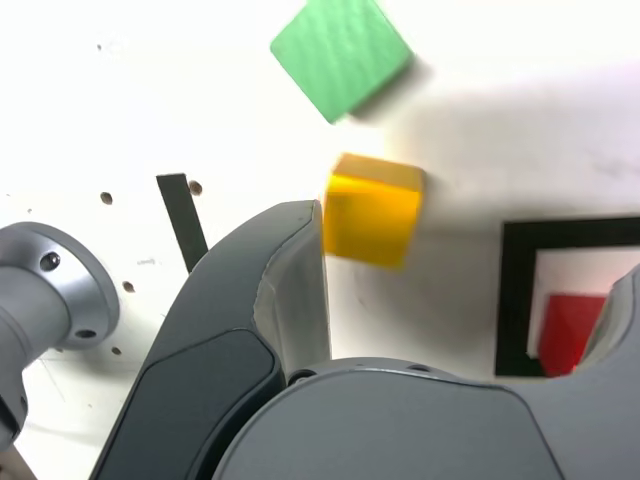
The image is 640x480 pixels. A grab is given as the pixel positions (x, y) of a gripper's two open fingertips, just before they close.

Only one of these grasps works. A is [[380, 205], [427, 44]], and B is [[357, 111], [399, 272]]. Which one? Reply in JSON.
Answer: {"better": "B", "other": "finger_hits_object"}

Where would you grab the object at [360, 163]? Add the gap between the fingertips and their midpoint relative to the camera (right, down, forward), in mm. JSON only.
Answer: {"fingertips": [[312, 189], [434, 213]], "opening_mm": 63, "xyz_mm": [28, -20, 198]}

